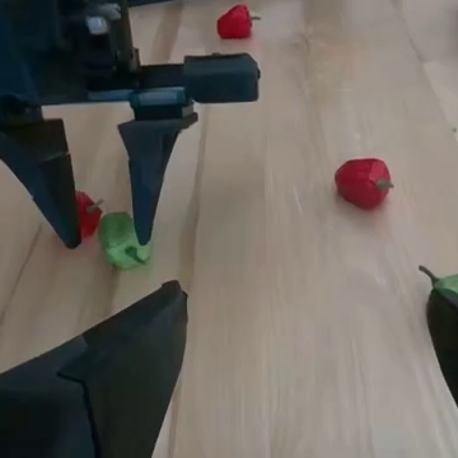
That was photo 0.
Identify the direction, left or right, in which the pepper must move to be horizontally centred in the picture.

left

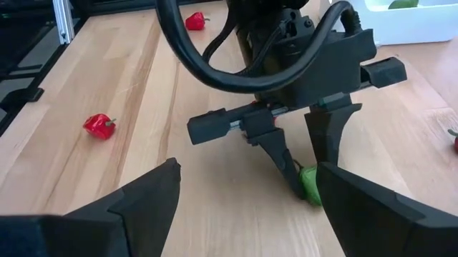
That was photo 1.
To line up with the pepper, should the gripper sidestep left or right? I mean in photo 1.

left

